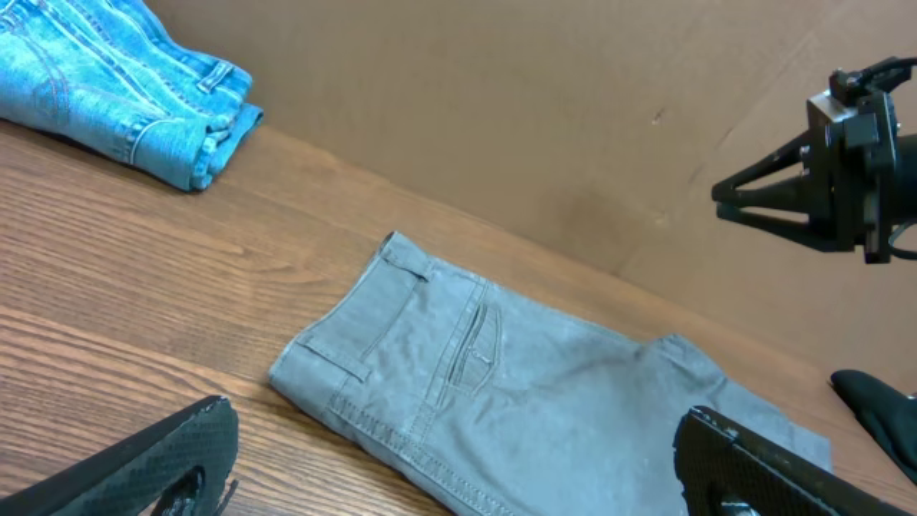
Are the gripper fingertips closer than 10cm to the grey cloth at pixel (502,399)? Answer: No.
